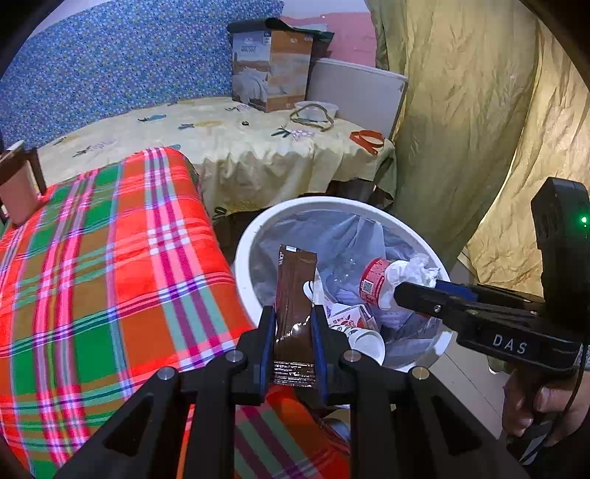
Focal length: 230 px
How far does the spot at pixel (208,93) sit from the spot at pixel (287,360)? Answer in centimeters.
155.4

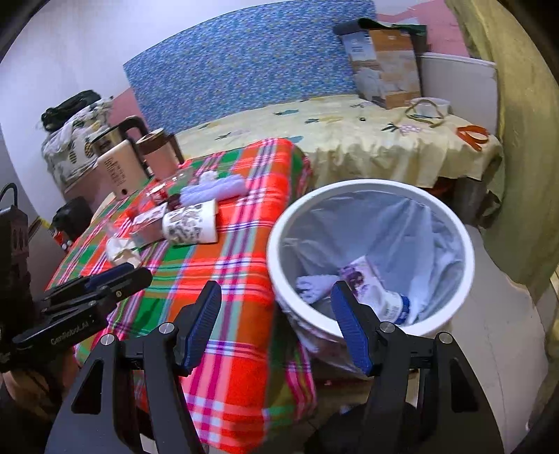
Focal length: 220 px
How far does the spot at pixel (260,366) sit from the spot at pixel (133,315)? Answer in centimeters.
16.5

